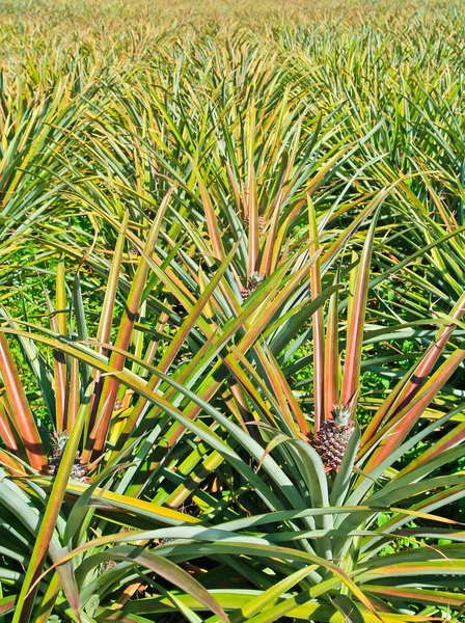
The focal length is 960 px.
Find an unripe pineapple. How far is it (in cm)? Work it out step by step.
Location: (334, 436)
Edges: (325, 466), (345, 405)
Size in the image = √((345 − 325)² + (466 − 405)²) = 64 px
True size ≈ 12.5 cm
Distance = focal length × true size / size in the image = 960 × 12.5 / 64 = 187.5 cm
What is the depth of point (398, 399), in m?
2.01
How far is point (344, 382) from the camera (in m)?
2.03
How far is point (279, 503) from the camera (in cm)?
191.7
